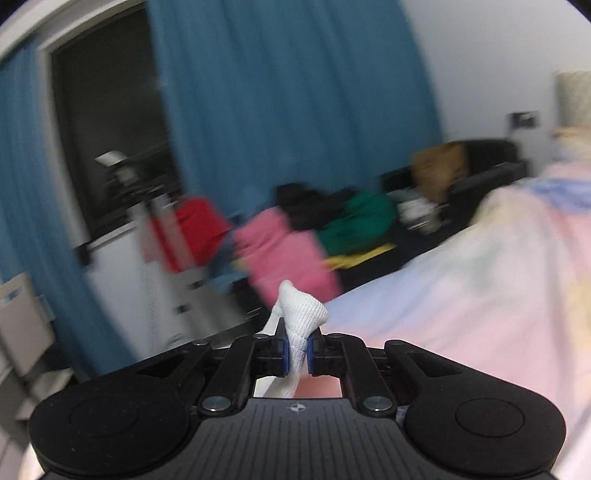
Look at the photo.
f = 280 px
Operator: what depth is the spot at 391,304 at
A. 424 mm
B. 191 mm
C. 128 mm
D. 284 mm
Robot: A
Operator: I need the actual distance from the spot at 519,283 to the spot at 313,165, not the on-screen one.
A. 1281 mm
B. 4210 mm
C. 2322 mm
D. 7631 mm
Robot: A
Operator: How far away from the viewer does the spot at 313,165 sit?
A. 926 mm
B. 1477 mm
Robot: B
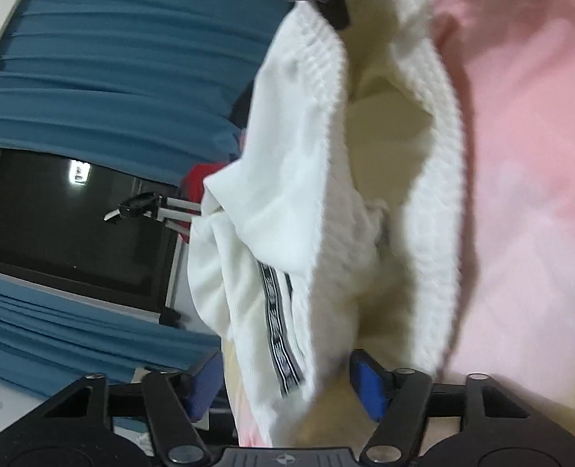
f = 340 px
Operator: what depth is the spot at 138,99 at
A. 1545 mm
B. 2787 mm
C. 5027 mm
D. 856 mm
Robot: A
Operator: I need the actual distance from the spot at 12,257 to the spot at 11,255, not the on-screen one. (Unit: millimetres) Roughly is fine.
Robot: 16 mm
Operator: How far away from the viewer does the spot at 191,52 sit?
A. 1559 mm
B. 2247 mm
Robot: A
